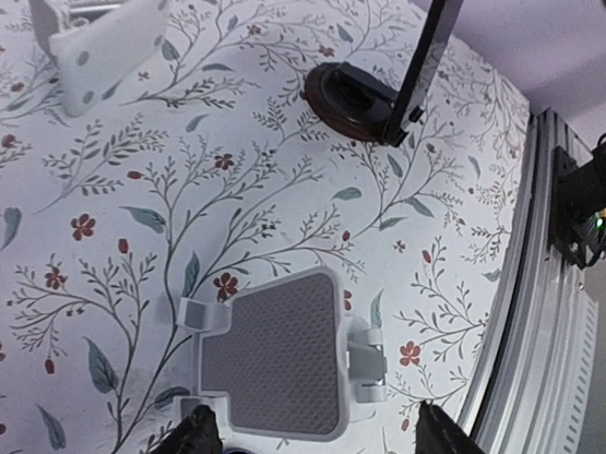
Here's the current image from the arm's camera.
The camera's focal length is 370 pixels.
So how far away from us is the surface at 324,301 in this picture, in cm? Roughly 13.2 cm.
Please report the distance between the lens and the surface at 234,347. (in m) Maybe 0.162 m.
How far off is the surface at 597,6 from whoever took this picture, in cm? Somewhere near 36.1 cm.
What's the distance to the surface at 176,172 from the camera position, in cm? It's 23.6 cm away.
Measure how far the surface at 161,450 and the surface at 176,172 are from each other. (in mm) Straight line: 195 mm.
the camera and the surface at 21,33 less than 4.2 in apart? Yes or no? No
